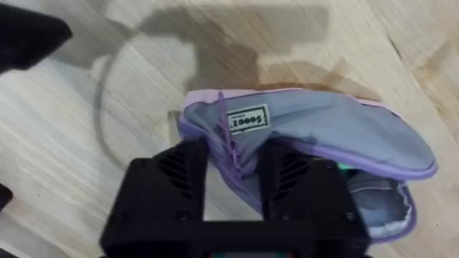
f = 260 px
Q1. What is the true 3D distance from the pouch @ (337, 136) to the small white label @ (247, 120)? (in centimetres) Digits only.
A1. 7.0

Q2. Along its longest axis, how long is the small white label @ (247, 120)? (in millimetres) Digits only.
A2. 33

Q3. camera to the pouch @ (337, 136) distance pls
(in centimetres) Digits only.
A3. 19.7

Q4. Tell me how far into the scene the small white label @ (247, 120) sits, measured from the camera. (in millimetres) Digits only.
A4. 213

